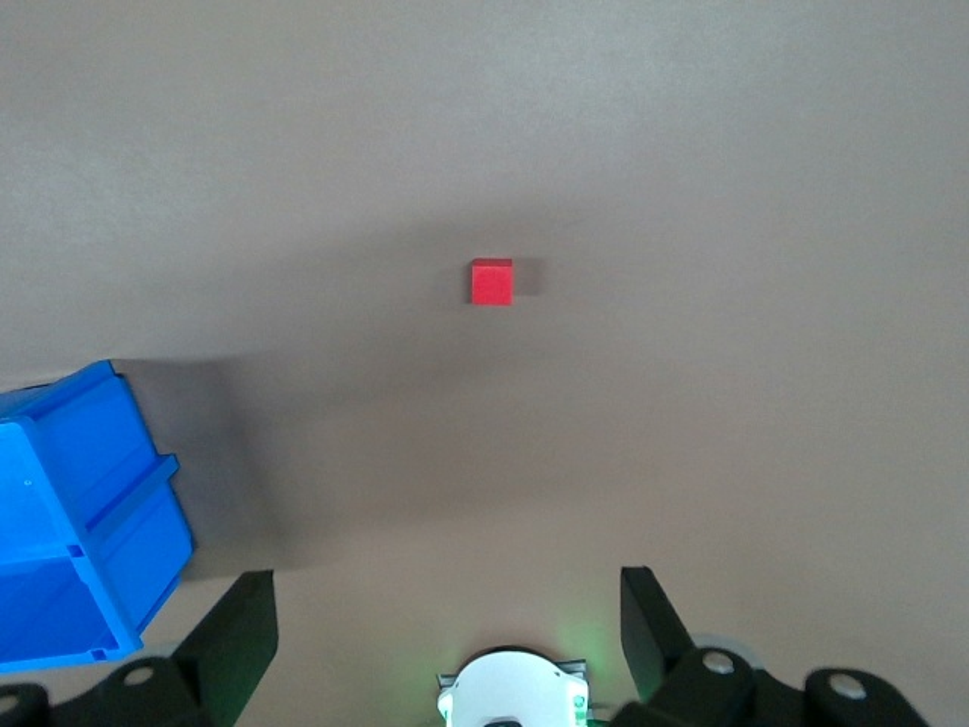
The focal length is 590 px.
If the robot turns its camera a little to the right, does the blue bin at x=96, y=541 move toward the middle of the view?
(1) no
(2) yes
1
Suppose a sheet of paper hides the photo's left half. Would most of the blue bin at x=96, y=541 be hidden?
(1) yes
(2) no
1
